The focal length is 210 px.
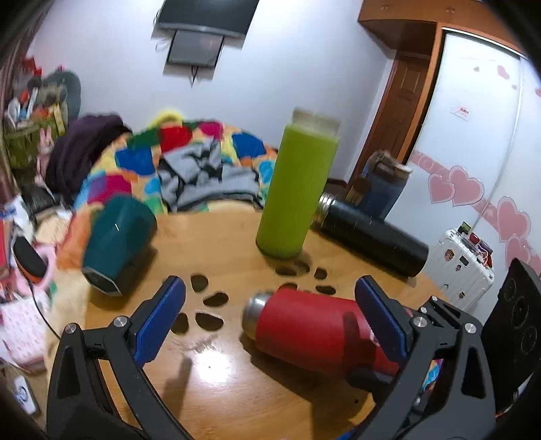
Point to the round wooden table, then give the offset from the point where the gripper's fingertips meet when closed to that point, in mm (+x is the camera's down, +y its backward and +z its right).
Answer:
(220,389), offset (101, 10, -40)

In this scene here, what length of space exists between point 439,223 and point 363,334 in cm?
145.1

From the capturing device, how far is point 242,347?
0.525 feet

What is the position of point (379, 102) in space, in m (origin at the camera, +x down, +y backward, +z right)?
(-1.480, -2.064, 1.380)

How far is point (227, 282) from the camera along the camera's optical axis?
0.220 m

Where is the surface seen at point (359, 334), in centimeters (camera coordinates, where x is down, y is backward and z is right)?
(7.1, -10.6, 5.5)

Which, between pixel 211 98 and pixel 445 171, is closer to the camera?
pixel 445 171

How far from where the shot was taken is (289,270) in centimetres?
25.9

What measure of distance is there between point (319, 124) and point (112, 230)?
0.751 ft

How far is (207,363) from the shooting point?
13.9 centimetres

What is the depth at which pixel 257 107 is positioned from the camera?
67.24 inches

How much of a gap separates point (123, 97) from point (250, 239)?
5.779 ft

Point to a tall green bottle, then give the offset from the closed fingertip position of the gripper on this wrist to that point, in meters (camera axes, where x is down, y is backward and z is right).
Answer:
(294,190), offset (-0.067, -0.093, 0.027)

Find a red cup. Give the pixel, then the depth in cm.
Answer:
(304, 328), 12.1 cm

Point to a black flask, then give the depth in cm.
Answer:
(372, 237), 29.8 cm

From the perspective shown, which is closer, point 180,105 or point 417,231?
point 417,231

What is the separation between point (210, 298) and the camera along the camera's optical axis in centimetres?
19.7

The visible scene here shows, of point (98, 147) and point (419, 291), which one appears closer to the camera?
point (419, 291)

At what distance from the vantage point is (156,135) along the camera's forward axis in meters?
0.653

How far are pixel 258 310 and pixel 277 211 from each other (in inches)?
5.03

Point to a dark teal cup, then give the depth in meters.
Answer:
(115, 240), 0.152 meters

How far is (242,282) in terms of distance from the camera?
22.6 cm
